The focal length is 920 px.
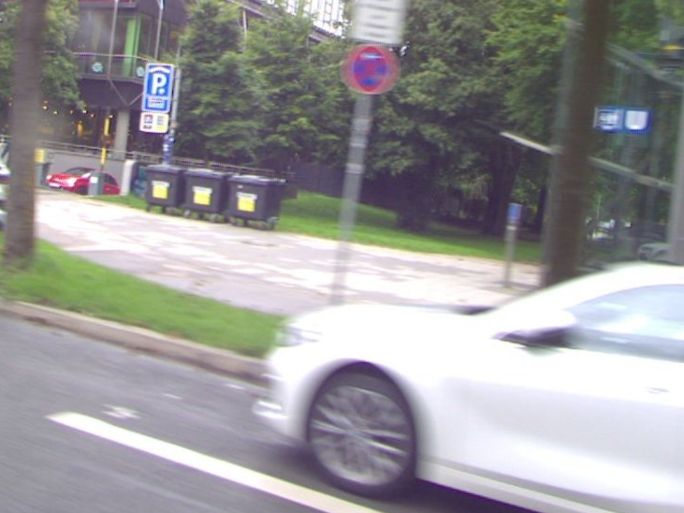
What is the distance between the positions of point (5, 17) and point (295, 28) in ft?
40.4

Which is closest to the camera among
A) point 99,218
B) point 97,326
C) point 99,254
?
point 97,326

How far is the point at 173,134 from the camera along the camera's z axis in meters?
29.0

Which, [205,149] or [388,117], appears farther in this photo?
[388,117]

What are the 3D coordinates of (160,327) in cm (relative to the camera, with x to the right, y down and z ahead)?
(-169, 63, 849)

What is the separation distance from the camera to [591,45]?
7341mm

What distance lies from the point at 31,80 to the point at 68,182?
80.2 feet

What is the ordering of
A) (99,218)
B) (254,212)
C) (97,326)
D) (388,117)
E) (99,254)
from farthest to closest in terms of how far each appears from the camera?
(388,117)
(254,212)
(99,218)
(99,254)
(97,326)

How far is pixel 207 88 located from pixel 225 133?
1571mm

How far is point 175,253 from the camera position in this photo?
51.0 ft

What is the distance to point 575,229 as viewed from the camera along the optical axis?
24.5ft

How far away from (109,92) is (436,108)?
14.9m

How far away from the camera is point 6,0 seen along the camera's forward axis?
43.5 metres

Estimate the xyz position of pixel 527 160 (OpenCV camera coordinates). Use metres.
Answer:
(10.03, -5.15, 51.83)

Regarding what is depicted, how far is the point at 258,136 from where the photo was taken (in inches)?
1396

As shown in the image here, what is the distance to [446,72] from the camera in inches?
1357

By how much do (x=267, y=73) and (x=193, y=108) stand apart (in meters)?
2.69

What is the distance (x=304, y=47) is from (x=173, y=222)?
49.4 ft

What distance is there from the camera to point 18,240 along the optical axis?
10058 millimetres

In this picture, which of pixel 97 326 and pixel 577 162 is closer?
pixel 577 162

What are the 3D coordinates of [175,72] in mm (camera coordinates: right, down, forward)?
(-5399, -5708, 29079)

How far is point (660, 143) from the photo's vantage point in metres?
17.7
